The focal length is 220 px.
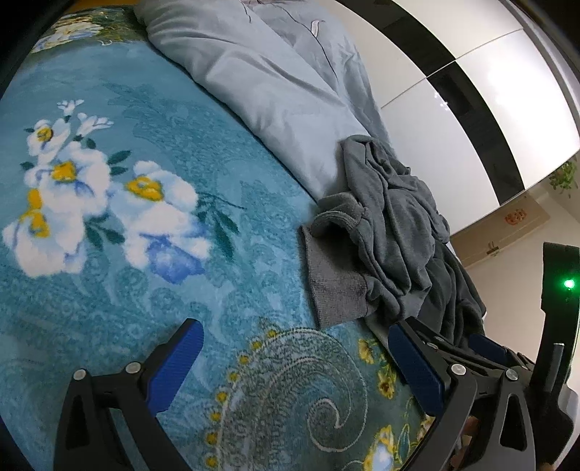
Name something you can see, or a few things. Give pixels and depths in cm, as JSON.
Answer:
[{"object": "teal blanket", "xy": [144, 163], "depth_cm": 13.9}]

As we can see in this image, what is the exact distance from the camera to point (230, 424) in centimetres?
10.0

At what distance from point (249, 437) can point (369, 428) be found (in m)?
0.142

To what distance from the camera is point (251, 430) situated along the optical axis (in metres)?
0.105

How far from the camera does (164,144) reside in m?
0.160

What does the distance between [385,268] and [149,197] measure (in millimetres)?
225

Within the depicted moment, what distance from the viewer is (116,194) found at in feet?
0.377

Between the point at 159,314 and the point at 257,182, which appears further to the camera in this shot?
the point at 257,182

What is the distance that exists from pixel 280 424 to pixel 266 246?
0.142 meters

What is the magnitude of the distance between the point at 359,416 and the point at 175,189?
0.262 metres

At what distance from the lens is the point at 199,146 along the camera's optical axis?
0.186m

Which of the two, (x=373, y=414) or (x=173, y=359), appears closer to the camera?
(x=173, y=359)

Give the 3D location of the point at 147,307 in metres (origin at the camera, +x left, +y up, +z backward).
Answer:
(0.081, -0.033, -0.104)

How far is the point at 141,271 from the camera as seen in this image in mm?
110

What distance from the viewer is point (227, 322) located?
13.5 centimetres

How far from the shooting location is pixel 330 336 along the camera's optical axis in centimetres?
19.2

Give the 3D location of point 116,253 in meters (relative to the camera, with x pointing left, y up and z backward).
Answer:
(0.102, -0.003, -0.102)

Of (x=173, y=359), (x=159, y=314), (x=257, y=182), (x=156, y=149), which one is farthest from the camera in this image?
(x=257, y=182)
